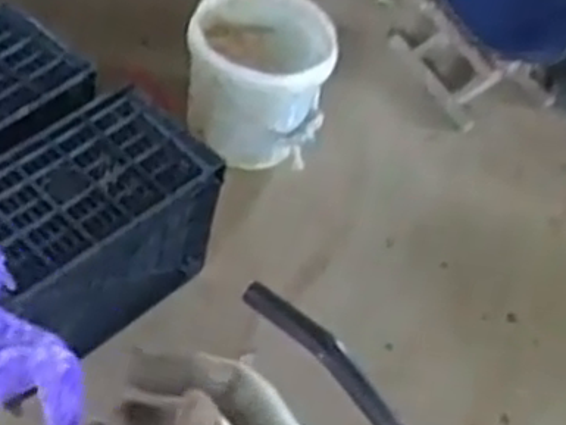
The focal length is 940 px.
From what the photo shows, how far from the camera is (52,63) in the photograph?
1.516m

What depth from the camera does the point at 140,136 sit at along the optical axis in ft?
4.787

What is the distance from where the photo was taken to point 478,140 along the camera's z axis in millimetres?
2039

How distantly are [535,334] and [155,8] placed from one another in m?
1.157

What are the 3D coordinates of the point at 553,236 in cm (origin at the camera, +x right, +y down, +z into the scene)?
(52.9, 4.9, 196.9)

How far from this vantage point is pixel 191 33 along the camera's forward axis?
1699 mm

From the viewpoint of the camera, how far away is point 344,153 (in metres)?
1.903

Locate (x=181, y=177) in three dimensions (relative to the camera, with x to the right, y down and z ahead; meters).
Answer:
(-0.157, -0.054, 1.434)

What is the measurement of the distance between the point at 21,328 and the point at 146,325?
126.6 centimetres

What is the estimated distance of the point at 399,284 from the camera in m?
1.804

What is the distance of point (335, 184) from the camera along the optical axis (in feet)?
6.061

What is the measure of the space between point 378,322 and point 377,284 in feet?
0.262

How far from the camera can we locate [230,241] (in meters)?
1.678

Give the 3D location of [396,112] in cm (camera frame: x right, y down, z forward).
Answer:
(22.9, -20.7, 202.7)

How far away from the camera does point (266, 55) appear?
180.1 centimetres
